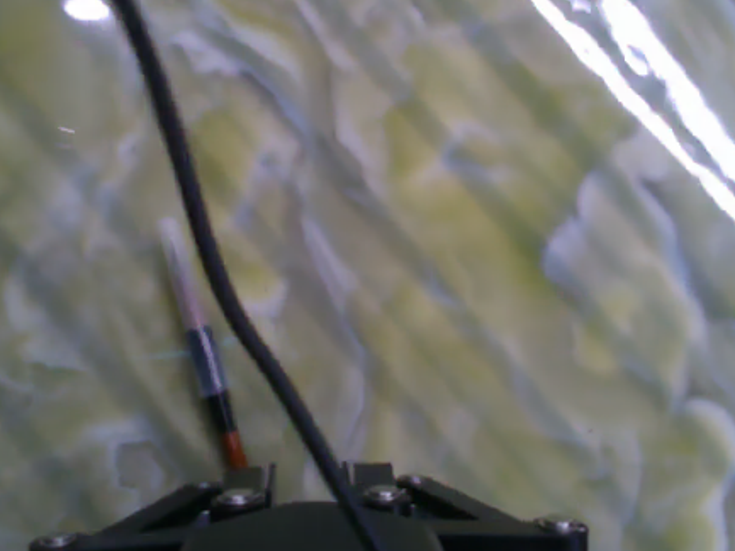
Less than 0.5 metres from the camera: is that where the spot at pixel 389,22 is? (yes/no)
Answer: yes
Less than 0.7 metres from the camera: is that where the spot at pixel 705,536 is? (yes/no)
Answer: yes
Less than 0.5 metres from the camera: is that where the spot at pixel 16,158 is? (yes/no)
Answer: yes
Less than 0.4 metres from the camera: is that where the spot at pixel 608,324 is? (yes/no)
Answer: yes
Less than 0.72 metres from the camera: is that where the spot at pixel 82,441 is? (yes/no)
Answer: yes
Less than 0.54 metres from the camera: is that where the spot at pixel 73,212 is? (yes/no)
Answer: yes
